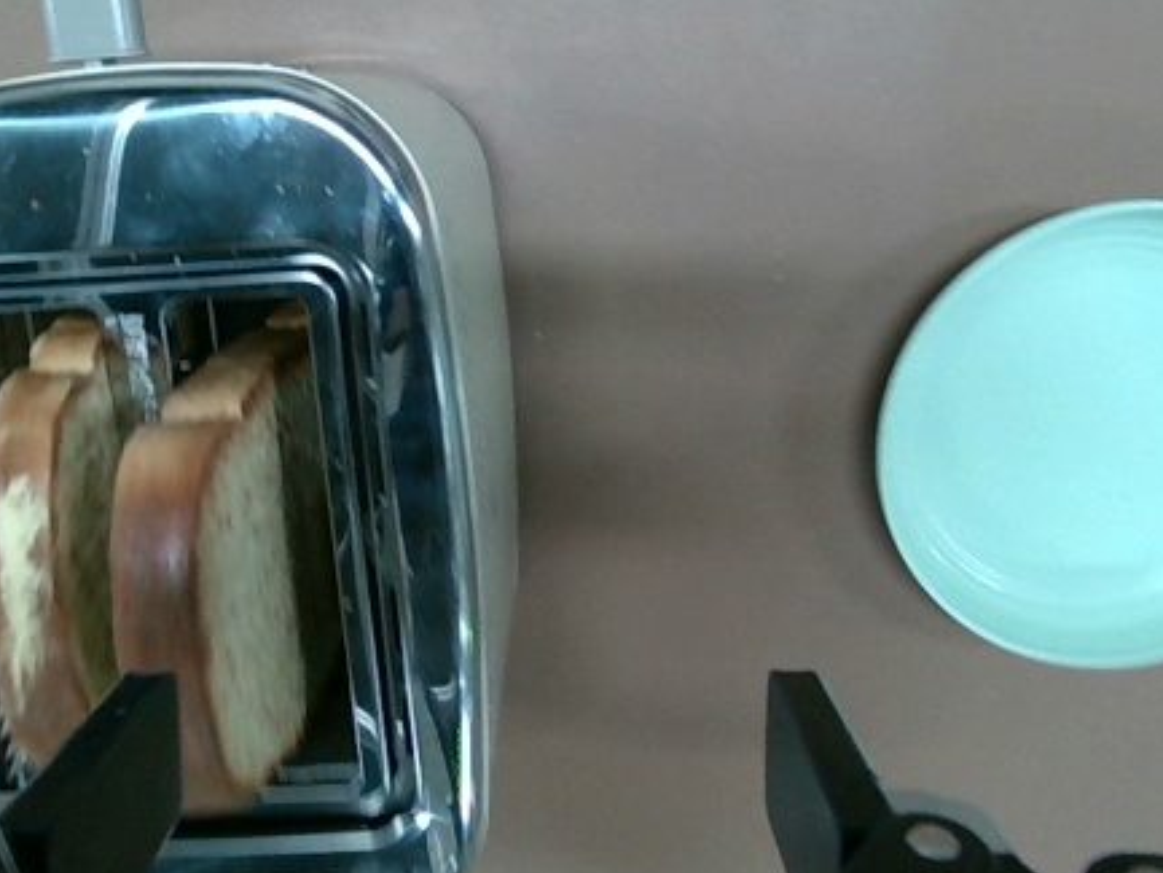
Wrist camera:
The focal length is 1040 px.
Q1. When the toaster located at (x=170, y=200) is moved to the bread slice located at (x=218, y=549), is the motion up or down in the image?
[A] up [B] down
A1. B

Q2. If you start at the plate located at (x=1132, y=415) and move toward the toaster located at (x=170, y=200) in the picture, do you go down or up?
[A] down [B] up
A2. B

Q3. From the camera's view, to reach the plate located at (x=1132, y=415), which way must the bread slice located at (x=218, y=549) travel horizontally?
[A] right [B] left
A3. A

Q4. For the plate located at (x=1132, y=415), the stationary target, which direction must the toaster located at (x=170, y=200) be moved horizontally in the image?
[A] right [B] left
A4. A

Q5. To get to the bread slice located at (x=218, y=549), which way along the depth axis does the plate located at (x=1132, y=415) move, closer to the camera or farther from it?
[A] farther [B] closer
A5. B

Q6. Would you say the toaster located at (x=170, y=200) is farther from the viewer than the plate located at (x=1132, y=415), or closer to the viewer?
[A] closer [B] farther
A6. A

